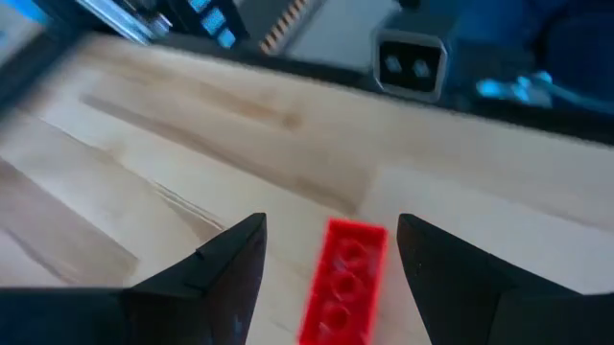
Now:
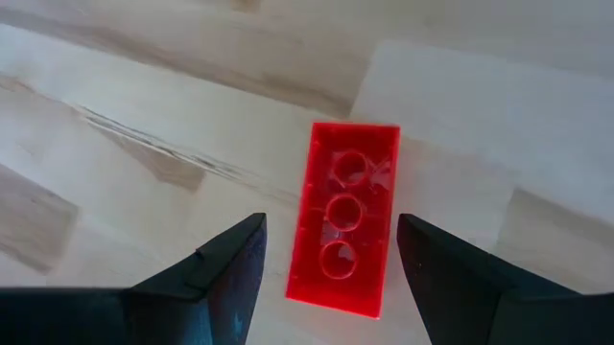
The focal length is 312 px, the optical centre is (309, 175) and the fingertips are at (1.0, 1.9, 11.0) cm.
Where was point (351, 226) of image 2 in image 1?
[350, 297]
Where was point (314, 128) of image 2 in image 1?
[329, 222]
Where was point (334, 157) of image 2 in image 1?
[341, 245]
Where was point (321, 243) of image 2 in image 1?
[328, 304]
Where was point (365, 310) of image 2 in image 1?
out of view
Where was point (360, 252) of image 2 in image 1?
[354, 315]
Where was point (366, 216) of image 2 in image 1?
[361, 288]
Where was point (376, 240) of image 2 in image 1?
[366, 307]
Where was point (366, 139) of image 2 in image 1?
[364, 234]
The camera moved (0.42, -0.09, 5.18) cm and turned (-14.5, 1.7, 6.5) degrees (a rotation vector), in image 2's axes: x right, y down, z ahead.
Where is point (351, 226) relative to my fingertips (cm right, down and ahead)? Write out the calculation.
Same point in image 1: (350, 297)
Lens distortion: small
Corrected for the turn = (350, 297) rotated by (14.5, -1.7, -6.5) degrees = (347, 208)
Shift in y = 208 − 226 = -18 px
Pixels from centre = 208 − 175 = 33 px
Depth = (focal length × move down − pixels from centre × move ahead) ÷ shift = (312 × (-0.09) − 33 × 5.18) ÷ (-18) = (-28.08 − 170.94) ÷ (-18) = -199.02 ÷ (-18) = 11.1 cm
Right of the camera = (x − centre x) × depth ÷ focal length = (351 − 309) × 11.1 ÷ 312 = 1.5 cm
Down from the camera = (y − centre y) × depth ÷ focal length = (226 − 175) × 11.1 ÷ 312 = 1.8 cm
Offset = (right, down, depth) − fingertips = (1.5, 1.8, 11.1) − (1.0, 1.9, 11.0) = (0.5, -0.1, 0.1) cm
If I closed now, would that point be between the fingertips? yes
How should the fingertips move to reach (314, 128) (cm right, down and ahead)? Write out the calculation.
Same point in image 1: (329, 222)
Lens distortion: small
Corrected for the turn = (329, 222) rotated by (14.5, -1.7, -6.5) degrees = (320, 141)
Shift in y = 141 − 128 = 13 px
Pixels from centre = 141 − 175 = -34 px
Depth = (focal length × move down − pixels from centre × move ahead) ÷ shift = (312 × (-0.09) − (-34) × 5.18) ÷ 13 = (-28.08 − (-176.12)) ÷ 13 = 148.04 ÷ 13 = 11.4 cm
Right of the camera = (x − centre x) × depth ÷ focal length = (314 − 309) × 11.4 ÷ 312 = 0.2 cm
Down from the camera = (y − centre y) × depth ÷ focal length = (128 − 175) × 11.4 ÷ 312 = -1.7 cm
Offset = (right, down, depth) − fingertips = (0.2, -1.7, 11.4) − (1.0, 1.9, 11.0) = (-0.8, -3.6, 0.4) cm
If I closed now, would that point be between the fingertips? no
